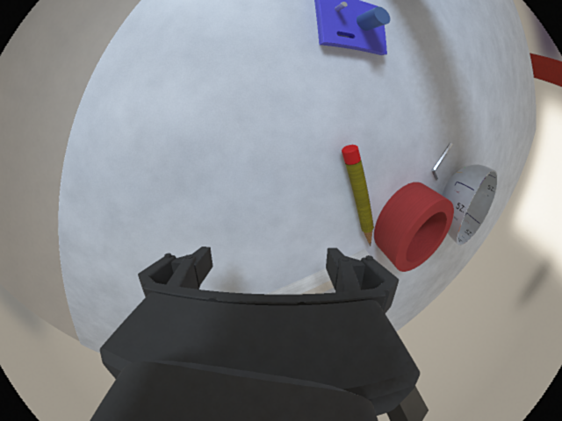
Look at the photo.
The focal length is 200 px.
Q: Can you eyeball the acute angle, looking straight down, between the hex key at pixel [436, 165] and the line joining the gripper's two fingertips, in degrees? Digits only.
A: 51
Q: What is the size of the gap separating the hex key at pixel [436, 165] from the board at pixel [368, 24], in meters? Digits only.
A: 0.157
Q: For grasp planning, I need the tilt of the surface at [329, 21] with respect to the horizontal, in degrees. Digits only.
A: 0
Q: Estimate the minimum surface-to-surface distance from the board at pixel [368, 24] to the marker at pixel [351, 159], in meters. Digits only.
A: 0.086
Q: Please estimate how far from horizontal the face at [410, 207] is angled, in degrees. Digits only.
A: 90
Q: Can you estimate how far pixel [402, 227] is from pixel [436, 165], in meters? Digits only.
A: 0.110
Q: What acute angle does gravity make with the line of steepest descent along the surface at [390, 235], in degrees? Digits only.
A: 0
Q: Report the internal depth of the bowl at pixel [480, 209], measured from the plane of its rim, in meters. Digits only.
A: 0.057
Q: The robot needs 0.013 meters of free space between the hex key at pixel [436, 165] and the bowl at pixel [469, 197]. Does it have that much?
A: yes
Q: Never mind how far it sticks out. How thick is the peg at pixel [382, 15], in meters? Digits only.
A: 0.016
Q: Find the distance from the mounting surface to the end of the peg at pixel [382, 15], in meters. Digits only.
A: 0.024
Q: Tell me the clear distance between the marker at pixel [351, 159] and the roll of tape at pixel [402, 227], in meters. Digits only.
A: 0.009
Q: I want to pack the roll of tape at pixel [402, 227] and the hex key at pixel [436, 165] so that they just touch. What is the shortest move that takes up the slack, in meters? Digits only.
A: 0.018
